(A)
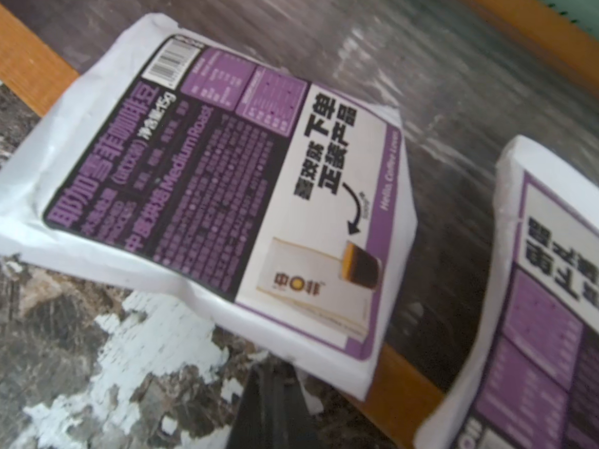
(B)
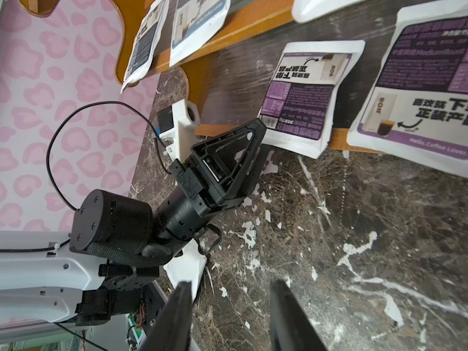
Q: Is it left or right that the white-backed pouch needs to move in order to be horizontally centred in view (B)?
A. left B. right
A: A. left
